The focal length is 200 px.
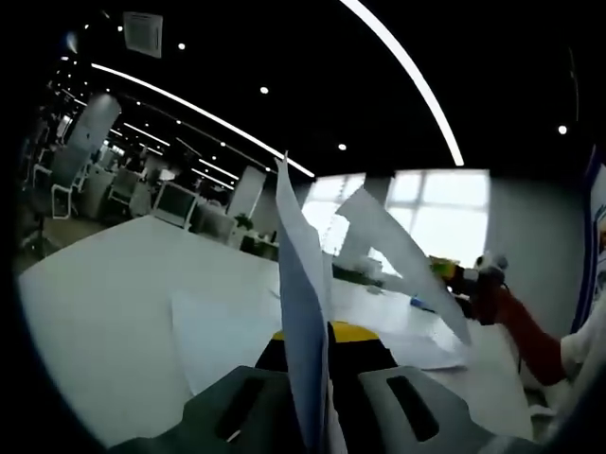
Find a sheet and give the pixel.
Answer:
(301,293)

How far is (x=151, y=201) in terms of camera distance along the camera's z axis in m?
1.920

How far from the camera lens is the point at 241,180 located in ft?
17.790

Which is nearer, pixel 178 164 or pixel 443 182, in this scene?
pixel 178 164

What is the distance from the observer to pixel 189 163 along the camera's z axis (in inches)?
91.34

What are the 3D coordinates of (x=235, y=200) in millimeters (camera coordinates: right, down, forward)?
(-2467, -782, 5352)

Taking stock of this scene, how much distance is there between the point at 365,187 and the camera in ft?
12.360

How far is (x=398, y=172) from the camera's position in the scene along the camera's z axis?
10.955 ft

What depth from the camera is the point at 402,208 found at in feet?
9.916

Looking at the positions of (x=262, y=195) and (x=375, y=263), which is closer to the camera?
(x=375, y=263)

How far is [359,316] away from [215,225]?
2.158m

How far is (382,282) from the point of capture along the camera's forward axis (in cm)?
275.8

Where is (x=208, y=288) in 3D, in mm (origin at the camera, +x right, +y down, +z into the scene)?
(-213, 114, 324)

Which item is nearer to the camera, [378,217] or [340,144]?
[378,217]

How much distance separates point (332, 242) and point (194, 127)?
4533mm

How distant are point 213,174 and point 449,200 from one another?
5.745 meters

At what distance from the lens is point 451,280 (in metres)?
0.303

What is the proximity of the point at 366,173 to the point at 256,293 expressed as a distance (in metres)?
3.851
